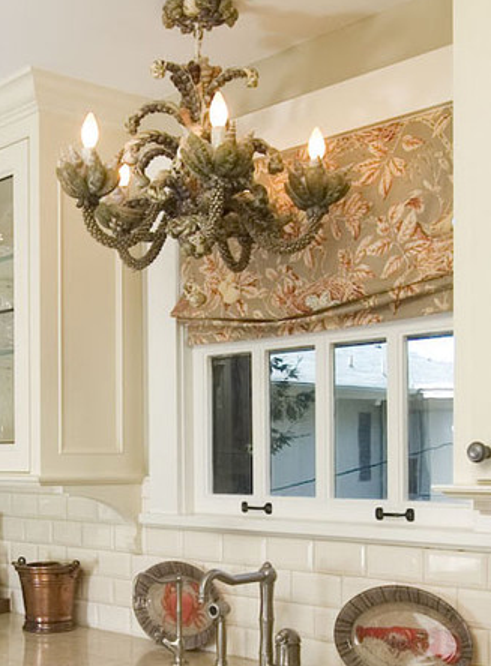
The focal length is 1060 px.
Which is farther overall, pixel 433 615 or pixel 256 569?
pixel 256 569

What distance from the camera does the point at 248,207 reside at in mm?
2404

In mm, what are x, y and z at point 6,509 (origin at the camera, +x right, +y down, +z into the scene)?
(-799, 586, 3482)

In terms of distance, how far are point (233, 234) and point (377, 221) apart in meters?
0.32

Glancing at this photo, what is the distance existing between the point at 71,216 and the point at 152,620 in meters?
1.11

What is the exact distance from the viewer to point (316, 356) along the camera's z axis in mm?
2630

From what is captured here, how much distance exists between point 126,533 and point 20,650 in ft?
1.53

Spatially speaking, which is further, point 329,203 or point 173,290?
point 173,290

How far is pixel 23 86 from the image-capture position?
283cm

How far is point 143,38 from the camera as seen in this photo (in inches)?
104

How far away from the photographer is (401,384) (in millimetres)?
2445

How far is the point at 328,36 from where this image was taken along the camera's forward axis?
8.84ft

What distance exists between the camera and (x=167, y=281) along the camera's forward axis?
9.61ft

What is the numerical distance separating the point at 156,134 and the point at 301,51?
0.52 meters

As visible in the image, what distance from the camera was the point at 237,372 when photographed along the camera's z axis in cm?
283

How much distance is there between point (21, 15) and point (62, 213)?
561 mm

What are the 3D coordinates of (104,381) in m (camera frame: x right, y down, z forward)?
(-0.39, 0.13, 2.93)

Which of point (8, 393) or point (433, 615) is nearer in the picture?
point (433, 615)

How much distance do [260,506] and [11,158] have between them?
1.15 meters

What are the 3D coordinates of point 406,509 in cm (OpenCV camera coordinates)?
(36, 39, 239)

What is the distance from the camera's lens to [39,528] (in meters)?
3.35
